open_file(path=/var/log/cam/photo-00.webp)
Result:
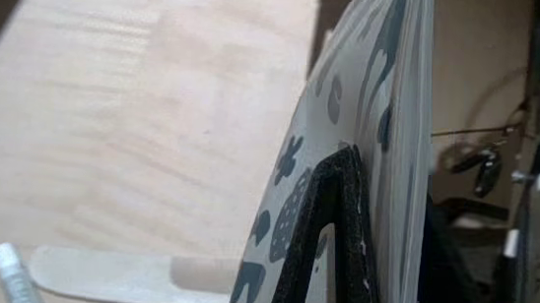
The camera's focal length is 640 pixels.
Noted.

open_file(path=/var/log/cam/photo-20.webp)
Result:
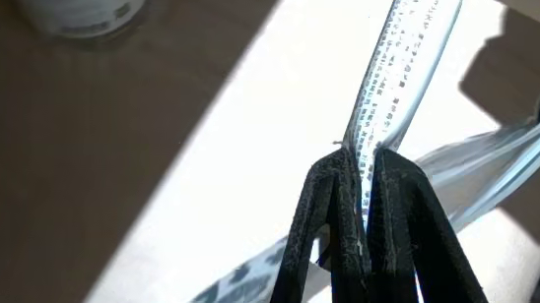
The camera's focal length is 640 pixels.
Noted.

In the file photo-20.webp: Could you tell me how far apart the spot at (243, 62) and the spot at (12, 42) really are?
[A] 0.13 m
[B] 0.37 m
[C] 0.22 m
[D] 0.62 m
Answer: [A]
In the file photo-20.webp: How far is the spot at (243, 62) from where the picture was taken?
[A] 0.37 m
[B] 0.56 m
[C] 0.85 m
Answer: [A]
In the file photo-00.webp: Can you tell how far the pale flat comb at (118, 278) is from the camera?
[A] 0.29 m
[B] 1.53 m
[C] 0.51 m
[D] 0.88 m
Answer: [A]
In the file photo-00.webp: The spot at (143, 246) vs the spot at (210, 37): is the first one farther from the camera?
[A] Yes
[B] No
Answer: [B]
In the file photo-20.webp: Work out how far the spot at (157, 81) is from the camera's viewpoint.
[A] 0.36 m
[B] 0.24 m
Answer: [A]
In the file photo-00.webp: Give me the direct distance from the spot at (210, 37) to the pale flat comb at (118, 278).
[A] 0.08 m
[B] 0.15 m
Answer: [B]
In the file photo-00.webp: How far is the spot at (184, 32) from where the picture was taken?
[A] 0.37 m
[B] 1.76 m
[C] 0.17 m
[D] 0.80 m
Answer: [A]
